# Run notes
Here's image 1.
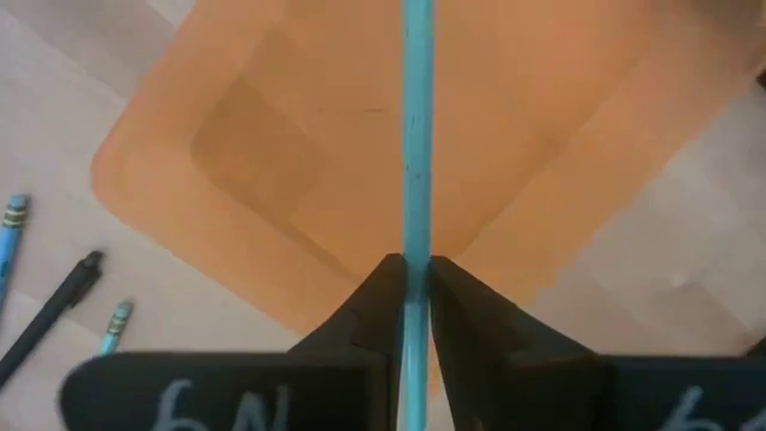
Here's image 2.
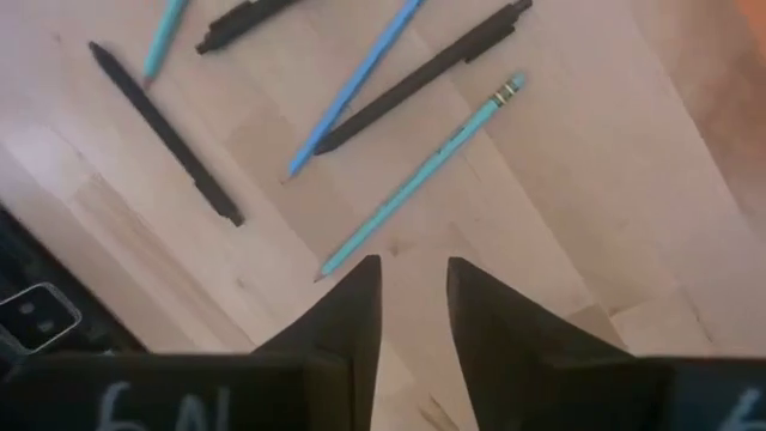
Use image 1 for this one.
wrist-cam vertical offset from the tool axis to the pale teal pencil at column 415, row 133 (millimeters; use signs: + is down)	-40
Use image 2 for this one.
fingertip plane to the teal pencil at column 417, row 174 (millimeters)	137
